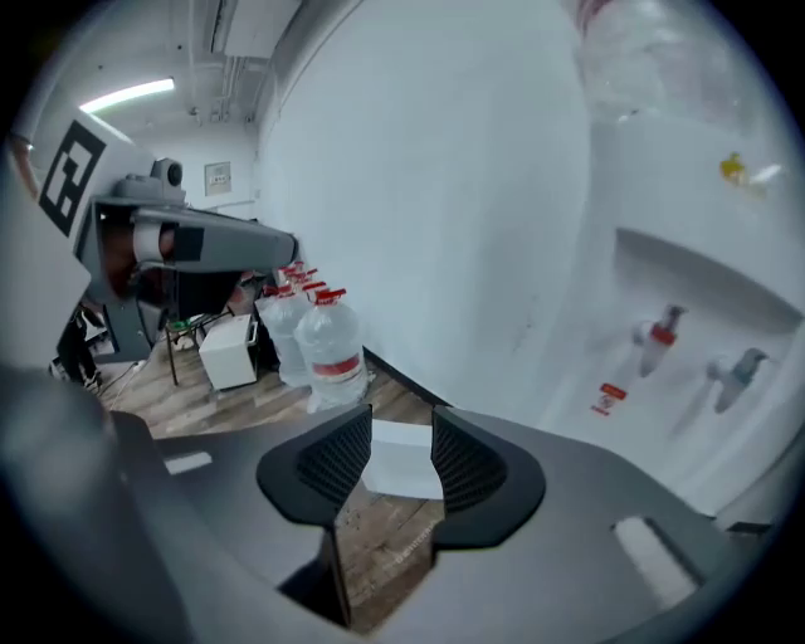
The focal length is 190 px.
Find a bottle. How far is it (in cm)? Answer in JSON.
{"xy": [328, 332], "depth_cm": 65.7}
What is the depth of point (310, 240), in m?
1.224
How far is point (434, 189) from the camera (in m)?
0.485
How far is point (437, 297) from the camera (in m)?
0.612
